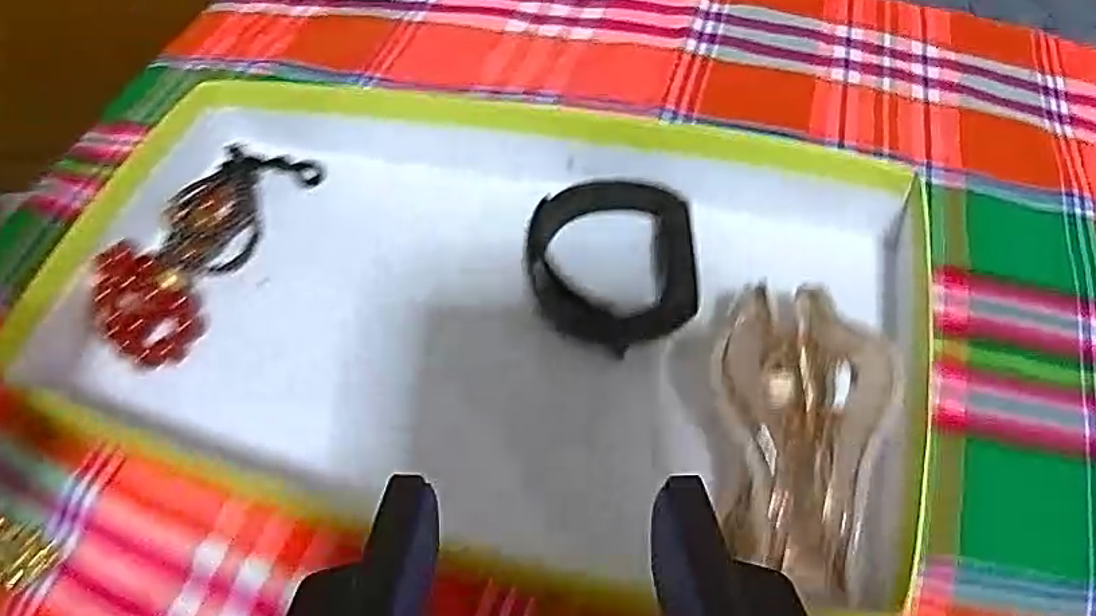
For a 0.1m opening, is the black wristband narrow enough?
yes
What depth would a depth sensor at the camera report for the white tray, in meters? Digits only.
0.261
